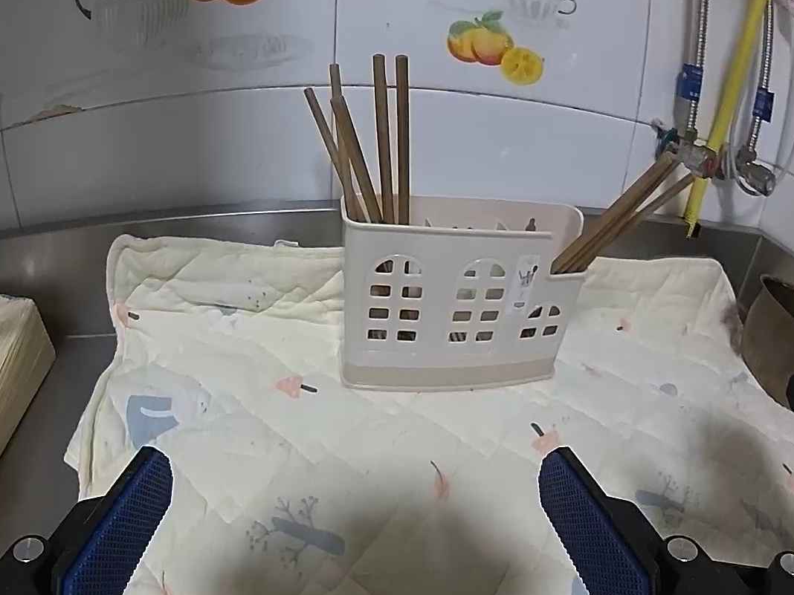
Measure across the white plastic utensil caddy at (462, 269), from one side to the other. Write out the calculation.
Physical size ≈ 15.3 cm
Opposite edges: (461, 387), (464, 199)
Size in pixels = √((464 − 461)² + (387 − 199)²) = 188 px
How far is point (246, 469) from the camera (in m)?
0.294
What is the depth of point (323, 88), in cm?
35.9
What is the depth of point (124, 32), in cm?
29.8
